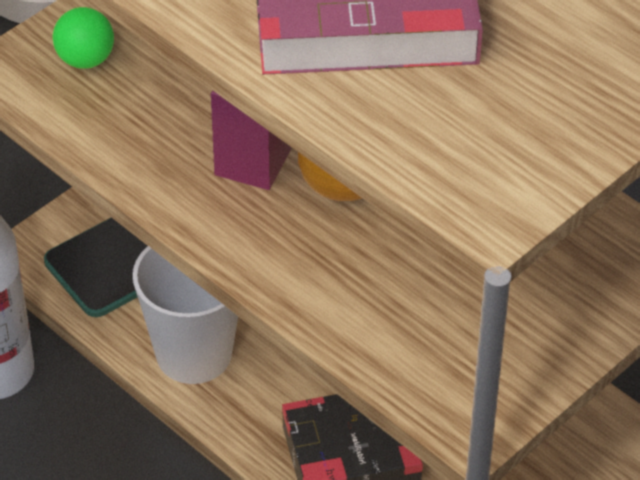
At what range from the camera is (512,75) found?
1.270 metres

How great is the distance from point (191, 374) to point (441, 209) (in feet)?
1.459

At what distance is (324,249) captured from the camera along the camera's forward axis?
1440 millimetres

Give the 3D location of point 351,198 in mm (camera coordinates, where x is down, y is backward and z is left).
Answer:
(-27, -1446, -21)

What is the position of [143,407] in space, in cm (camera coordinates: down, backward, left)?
(12.3, -161.6, 12.9)

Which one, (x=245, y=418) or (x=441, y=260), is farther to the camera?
(x=245, y=418)

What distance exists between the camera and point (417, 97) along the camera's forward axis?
1.258m

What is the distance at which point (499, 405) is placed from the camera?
1.356m

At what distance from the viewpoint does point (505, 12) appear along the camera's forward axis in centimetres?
130.5

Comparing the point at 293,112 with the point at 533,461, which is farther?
the point at 533,461

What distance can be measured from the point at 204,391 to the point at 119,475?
0.088 metres

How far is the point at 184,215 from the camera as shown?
1.459 meters

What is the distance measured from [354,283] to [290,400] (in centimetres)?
20.6

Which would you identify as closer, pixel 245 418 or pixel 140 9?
pixel 140 9

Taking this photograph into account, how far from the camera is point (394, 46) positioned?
4.143ft

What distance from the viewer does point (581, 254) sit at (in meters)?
1.438

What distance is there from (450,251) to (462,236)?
1.1cm
